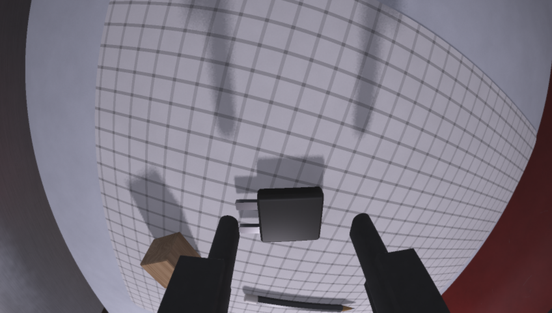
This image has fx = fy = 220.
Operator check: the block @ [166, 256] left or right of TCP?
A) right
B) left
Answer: B)
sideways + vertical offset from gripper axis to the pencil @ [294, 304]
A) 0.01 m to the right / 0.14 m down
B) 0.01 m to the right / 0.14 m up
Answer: A)
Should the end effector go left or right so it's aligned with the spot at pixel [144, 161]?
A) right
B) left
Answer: B)
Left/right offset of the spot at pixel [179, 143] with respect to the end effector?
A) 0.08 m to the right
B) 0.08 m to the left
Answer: B)
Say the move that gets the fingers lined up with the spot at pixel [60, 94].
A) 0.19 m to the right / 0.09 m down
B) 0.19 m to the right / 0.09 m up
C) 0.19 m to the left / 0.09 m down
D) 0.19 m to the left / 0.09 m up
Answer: D)
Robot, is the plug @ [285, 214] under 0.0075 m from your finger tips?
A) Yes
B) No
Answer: B)
